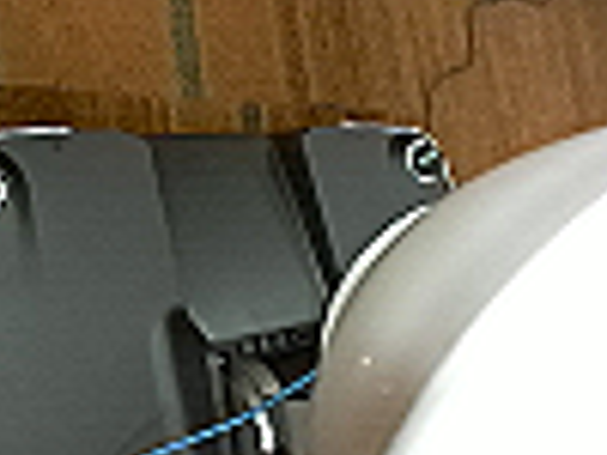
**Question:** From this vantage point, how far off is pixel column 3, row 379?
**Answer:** 40.8 cm.

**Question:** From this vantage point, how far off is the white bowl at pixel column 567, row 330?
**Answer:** 13.4 cm.

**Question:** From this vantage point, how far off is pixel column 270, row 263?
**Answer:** 61.0 cm.

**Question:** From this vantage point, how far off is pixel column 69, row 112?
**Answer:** 76.8 cm.

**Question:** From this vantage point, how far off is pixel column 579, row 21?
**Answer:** 161.5 cm.

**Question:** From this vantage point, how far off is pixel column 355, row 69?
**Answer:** 111.8 cm.

